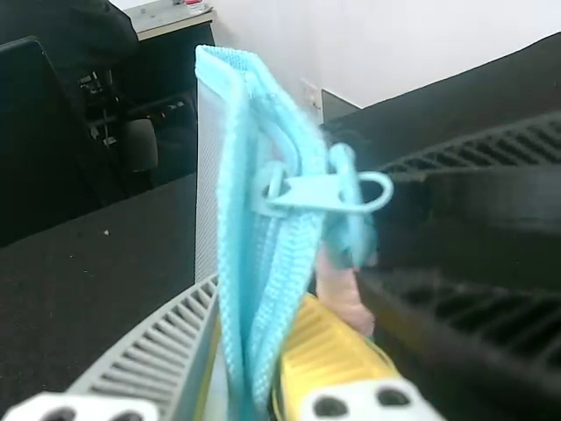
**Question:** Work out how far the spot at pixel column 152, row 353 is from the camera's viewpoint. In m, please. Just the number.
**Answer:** 0.080

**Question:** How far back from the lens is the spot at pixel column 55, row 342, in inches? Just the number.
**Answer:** 13.6

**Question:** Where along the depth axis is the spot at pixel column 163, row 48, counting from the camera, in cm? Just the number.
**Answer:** 151.5

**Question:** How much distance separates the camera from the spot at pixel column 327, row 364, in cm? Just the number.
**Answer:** 7.9

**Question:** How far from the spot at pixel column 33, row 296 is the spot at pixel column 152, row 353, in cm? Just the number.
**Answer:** 38.7

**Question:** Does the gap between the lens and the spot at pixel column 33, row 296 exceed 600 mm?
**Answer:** Nope

